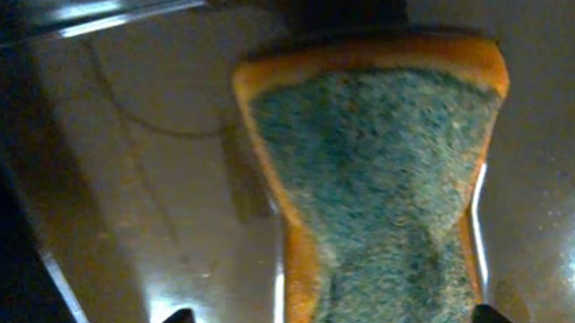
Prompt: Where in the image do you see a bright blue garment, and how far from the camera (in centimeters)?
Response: I can't find the bright blue garment in this picture.

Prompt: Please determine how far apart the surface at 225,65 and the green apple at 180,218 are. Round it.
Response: This image doesn't seem to have a green apple in it.

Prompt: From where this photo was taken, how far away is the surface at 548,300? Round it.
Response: around 13 centimetres

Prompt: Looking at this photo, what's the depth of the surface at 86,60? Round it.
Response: around 11 centimetres

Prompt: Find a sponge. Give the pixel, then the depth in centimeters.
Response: 376,200, 10 centimetres

